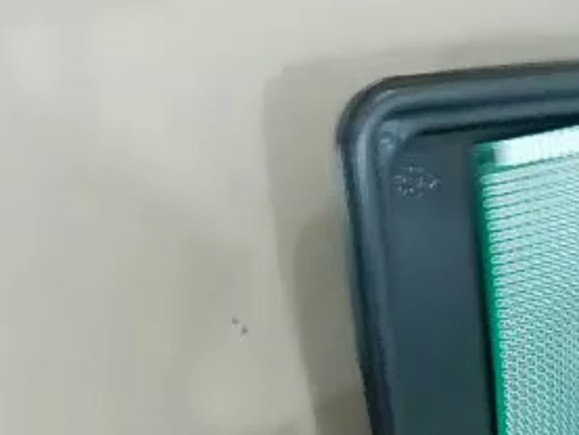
In camera coordinates, the surface at (360, 113) has a depth of 11.4 centimetres.
In camera coordinates, the surface at (297, 84) has a depth of 13.6 centimetres.
In camera coordinates, the surface at (435, 321) has a depth of 15.0 centimetres.
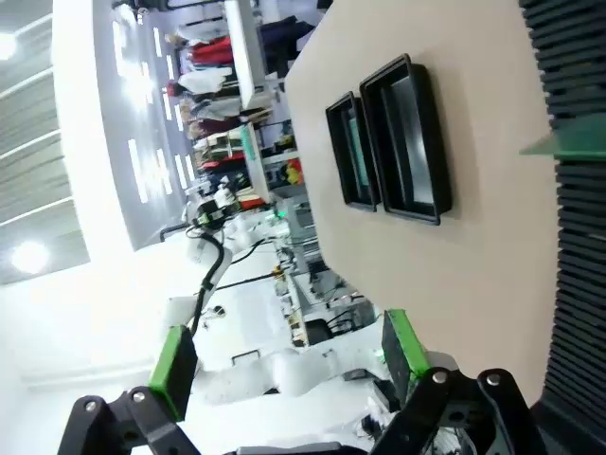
In camera coordinates, the surface at (73, 110) has a depth of 327.3 centimetres.
In camera coordinates, the surface at (116, 159) has a depth of 378.5 centimetres.
In camera coordinates, the surface at (60, 406) has a depth of 336.8 centimetres.
